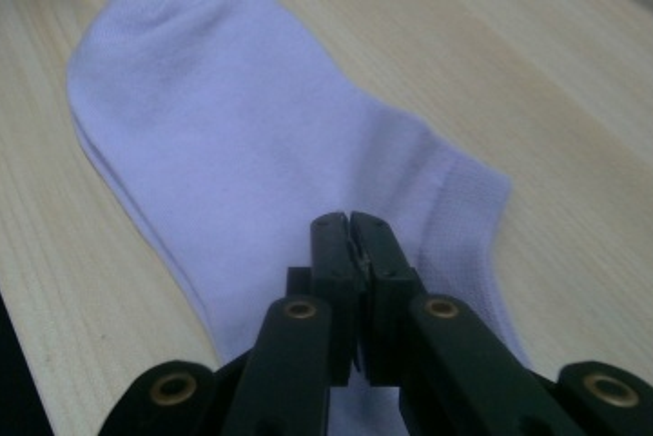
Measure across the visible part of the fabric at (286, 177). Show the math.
True span: about 12.5 cm
Edge pixels: (107, 181), (501, 174)
Span in pixels = sqrt((501 - 107)^2 + (181 - 174)^2) = 394 px
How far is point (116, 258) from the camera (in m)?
0.12
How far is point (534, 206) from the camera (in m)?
0.12
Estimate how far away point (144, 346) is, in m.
0.11
